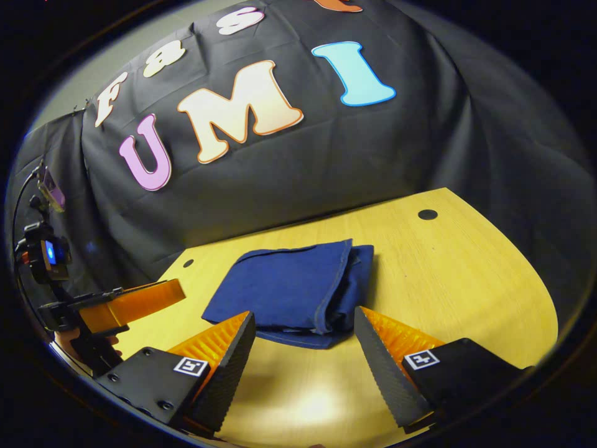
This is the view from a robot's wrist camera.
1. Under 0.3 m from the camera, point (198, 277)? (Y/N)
N.
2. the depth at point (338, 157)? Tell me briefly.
Looks like 0.559 m.
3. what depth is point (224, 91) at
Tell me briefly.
About 0.459 m.
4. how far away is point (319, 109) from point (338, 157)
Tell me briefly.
approx 0.178 m
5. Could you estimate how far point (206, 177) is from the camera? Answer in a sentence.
The depth is 0.629 m.
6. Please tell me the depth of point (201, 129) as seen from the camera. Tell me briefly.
Roughly 0.533 m.
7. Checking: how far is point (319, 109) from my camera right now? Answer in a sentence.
I'd say 0.487 m.
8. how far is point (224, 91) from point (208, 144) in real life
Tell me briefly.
Looks like 0.215 m.
